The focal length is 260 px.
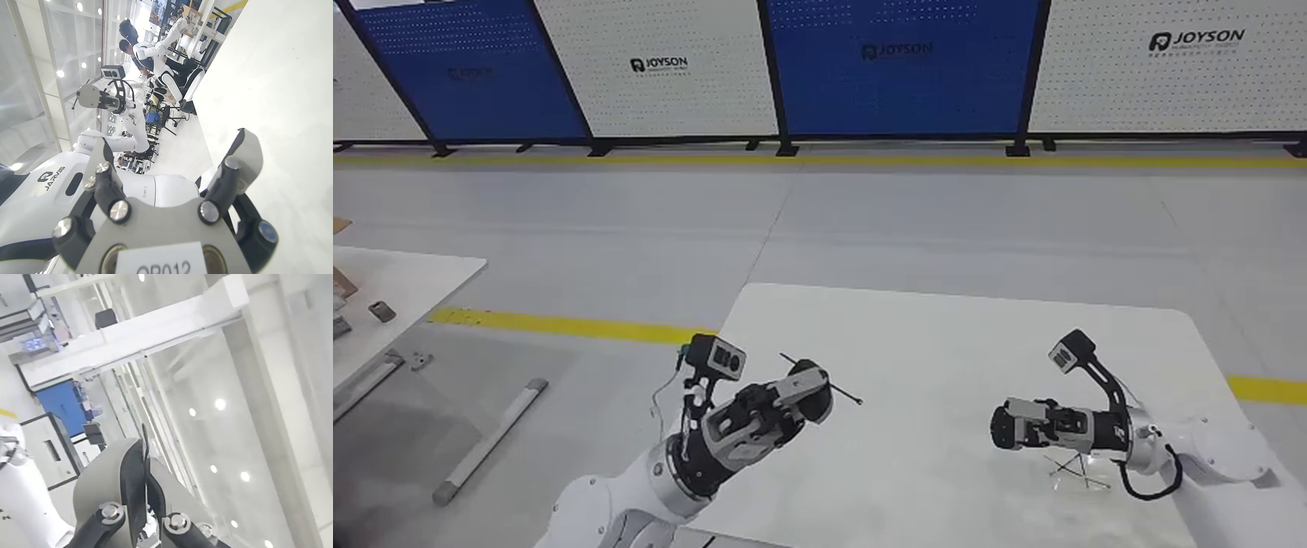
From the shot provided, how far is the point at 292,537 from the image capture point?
3.535 m

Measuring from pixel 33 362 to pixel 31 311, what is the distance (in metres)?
0.787

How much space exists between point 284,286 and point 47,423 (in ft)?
10.996

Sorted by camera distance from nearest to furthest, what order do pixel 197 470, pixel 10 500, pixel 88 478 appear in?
pixel 88 478, pixel 10 500, pixel 197 470

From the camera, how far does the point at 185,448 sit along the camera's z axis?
5.384 meters

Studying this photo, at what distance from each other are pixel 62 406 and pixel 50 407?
0.186 meters

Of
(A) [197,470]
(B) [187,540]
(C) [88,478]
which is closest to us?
(B) [187,540]

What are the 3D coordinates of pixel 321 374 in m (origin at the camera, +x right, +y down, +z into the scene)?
(1.863, -0.401, 3.275)

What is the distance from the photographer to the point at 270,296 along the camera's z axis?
348.2 centimetres

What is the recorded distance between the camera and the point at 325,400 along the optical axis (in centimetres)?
325.2

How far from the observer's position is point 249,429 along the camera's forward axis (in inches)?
155.17

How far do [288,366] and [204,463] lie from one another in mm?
2478

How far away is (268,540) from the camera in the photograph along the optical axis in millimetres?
3950

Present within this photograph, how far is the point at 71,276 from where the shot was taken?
4556 mm

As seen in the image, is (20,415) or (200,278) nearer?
(20,415)

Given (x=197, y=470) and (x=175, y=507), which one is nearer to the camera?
(x=175, y=507)

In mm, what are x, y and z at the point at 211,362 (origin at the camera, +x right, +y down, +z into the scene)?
(740, -767, 4385)

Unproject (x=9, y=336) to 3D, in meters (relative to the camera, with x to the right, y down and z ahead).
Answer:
(-2.241, -1.054, 3.564)

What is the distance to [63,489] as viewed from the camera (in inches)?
42.96

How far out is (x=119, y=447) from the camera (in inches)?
4.43

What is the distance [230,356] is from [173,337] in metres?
0.924

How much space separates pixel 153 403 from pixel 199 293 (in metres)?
2.139

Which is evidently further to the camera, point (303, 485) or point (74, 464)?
point (303, 485)
